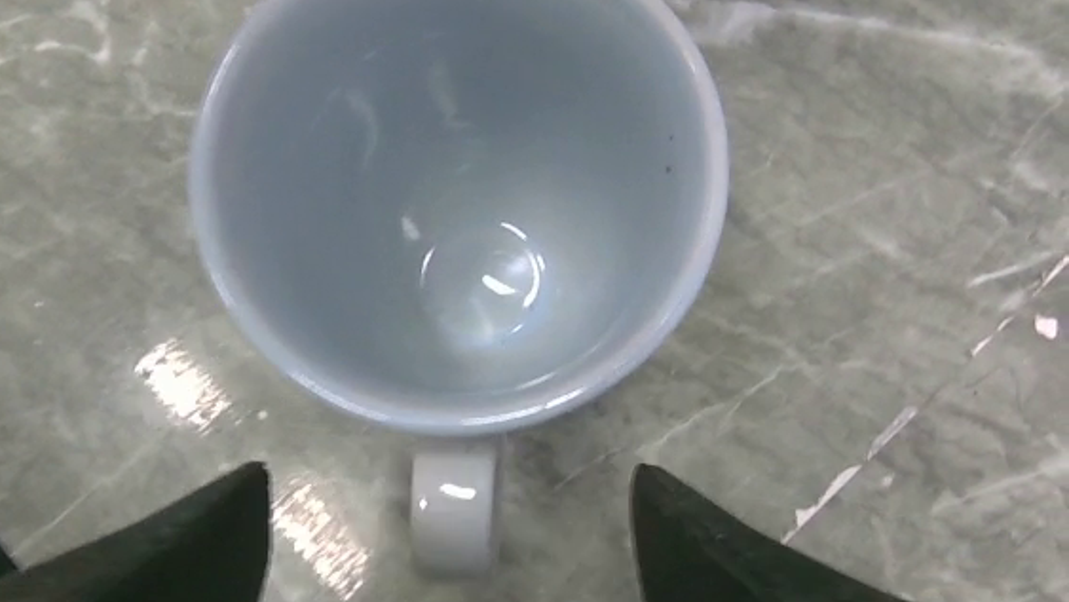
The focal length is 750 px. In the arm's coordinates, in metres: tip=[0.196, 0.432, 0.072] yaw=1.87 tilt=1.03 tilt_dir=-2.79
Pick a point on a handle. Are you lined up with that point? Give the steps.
Handle: pixel (454, 479)
Going straight down, the gripper lands at: (449, 483)
Error right in the picture ≈ 0.005 m
Error up in the picture ≈ -0.001 m
Picture right, in the arm's axes = (cos(yaw), sin(yaw)) = (cos(1.87), sin(1.87)) = (-0.295, 0.956)
Picture up, in the arm's axes = (-sin(yaw), cos(yaw)) = (-0.956, -0.295)
Move = error right × picture right + error up × picture up = 0.005 × (-0.295, 0.956) + (-0.001) × (-0.956, -0.295) = (-0.001, 0.005) m
Goal = tip + move = (0.196, 0.432) + (-0.001, 0.005) = (0.195, 0.437) m
Distance to move = √((-0.001)² + 0.005²) = 0.005 m
Lined up (within 0.02 m)? 0.005 < 0.02, so yes
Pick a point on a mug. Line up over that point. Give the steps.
Mug: pixel (458, 168)
Going straight down, the gripper lands at: (449, 483)
Error right in the picture ≈ 0.002 m
Error up in the picture ≈ 0.066 m
Picture right, in the arm's axes = (cos(yaw), sin(yaw)) = (cos(1.87), sin(1.87)) = (-0.295, 0.956)
Picture up, in the arm's axes = (-sin(yaw), cos(yaw)) = (-0.956, -0.295)
Move = error right × picture right + error up × picture up = 0.002 × (-0.295, 0.956) + 0.066 × (-0.956, -0.295) = (-0.064, -0.018) m
Goal = tip + move = (0.196, 0.432) + (-0.064, -0.018) = (0.132, 0.414) m
Distance to move = √((-0.064)² + (-0.018)²) = 0.066 m
Lined up already (within 0.02 m)? 0.066 ≥ 0.02, so no
